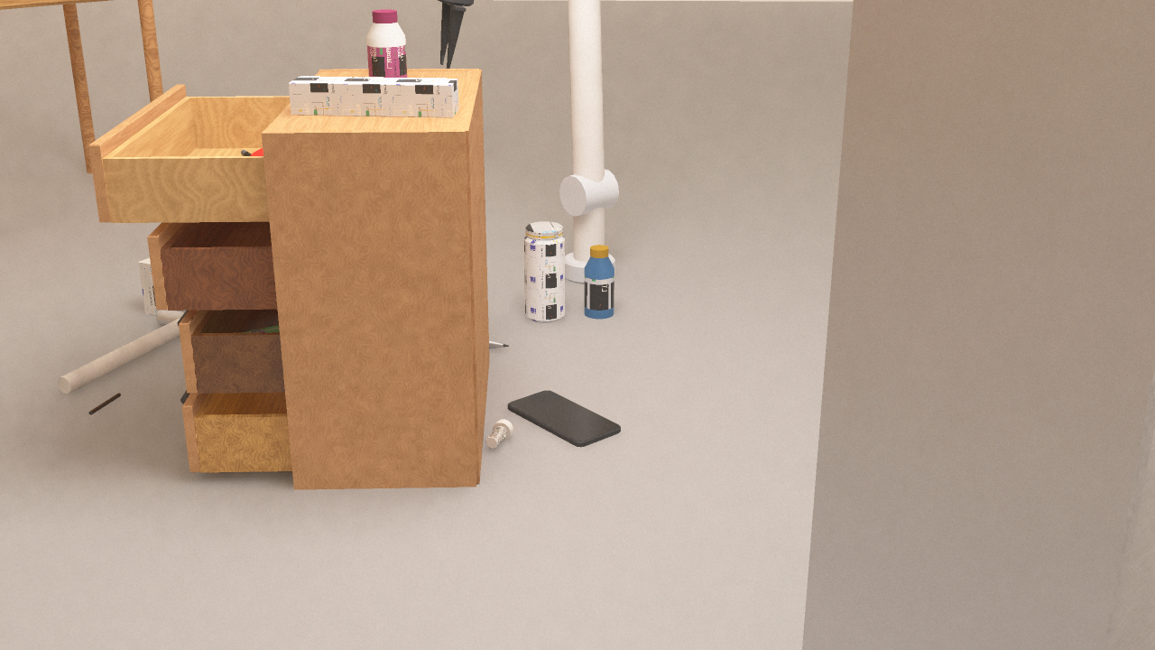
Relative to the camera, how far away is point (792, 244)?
2395 millimetres

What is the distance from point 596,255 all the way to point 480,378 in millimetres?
493

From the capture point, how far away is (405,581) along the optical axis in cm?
130.3

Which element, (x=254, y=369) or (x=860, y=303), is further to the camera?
(x=254, y=369)

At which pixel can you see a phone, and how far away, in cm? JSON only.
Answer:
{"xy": [564, 418], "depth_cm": 165.3}

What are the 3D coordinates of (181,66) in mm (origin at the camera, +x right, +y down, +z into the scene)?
(-1356, -886, 4272)

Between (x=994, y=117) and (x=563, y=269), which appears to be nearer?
(x=994, y=117)

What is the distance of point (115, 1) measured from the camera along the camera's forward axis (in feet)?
19.662

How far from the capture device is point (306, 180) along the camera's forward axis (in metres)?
1.352

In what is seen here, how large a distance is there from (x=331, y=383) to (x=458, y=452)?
170 millimetres

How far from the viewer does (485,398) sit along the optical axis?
1713 millimetres

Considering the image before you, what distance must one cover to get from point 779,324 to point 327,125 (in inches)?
35.23

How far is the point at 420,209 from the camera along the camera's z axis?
1368mm

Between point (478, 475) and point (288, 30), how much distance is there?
3991 mm

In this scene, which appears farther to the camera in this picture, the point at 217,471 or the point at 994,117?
the point at 217,471

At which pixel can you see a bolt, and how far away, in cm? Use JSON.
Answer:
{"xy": [500, 432], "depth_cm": 158.9}

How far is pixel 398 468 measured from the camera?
1482 mm

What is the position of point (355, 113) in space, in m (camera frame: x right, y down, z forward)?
(-0.251, -0.240, 1.414)

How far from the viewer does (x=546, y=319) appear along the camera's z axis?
6.541ft
